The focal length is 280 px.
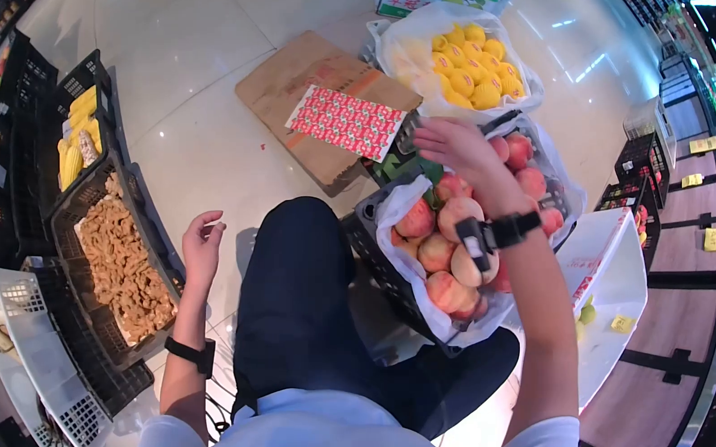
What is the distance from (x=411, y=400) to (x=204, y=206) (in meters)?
0.663

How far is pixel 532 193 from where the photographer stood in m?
0.529

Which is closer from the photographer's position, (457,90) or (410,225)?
(410,225)

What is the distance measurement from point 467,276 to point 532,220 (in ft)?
0.613

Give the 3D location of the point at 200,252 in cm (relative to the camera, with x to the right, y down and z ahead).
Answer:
(-22.6, 4.2, 35.0)

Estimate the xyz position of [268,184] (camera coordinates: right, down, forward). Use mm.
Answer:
(-228, -100, 678)

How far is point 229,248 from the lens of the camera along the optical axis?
660mm

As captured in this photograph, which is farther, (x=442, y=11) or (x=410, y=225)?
(x=442, y=11)

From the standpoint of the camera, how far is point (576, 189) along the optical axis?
48.3 cm

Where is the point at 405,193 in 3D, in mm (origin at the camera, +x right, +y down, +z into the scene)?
(78, -50, 450)

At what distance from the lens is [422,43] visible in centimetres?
61.0

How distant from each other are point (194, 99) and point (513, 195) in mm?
866

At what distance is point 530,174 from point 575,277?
329 mm

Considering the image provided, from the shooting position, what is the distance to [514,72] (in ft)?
2.322

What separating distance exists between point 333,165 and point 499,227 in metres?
0.380

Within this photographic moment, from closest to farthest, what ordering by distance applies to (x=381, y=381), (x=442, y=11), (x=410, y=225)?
(x=381, y=381) → (x=410, y=225) → (x=442, y=11)

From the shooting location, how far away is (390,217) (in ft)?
1.456

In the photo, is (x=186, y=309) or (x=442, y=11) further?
(x=442, y=11)

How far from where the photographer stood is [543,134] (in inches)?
19.14

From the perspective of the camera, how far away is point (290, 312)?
16.72 inches

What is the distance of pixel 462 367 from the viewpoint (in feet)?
1.487

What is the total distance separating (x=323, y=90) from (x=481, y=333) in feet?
2.158

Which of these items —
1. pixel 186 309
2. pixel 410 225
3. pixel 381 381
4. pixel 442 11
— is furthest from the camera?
pixel 442 11
